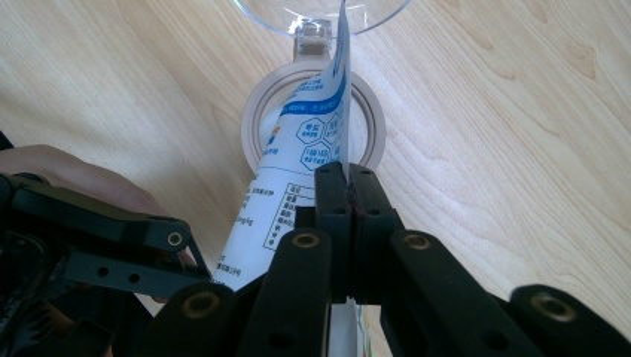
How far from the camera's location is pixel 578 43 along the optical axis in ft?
0.955

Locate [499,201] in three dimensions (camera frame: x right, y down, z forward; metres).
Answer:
(0.161, 0.020, 0.281)

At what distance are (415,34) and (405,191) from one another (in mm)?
135

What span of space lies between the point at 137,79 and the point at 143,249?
17.5cm

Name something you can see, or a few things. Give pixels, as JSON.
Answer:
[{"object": "clear round jar", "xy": [256, 112]}]

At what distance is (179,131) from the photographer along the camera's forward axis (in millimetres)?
259

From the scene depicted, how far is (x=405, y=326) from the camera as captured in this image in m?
0.067

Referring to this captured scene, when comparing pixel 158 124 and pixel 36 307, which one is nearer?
pixel 36 307

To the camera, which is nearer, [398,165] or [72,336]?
[72,336]

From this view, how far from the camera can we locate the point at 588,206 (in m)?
0.289

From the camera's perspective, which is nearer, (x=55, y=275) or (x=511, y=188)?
(x=55, y=275)

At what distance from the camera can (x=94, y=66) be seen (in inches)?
10.02

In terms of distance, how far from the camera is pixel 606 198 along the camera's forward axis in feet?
0.953

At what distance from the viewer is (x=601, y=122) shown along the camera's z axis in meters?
0.292

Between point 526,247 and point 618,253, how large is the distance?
0.089 m

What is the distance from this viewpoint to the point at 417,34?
0.913 ft

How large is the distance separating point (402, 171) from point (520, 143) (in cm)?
11.1

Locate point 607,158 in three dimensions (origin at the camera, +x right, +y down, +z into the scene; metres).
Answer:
(0.266, -0.018, 0.291)
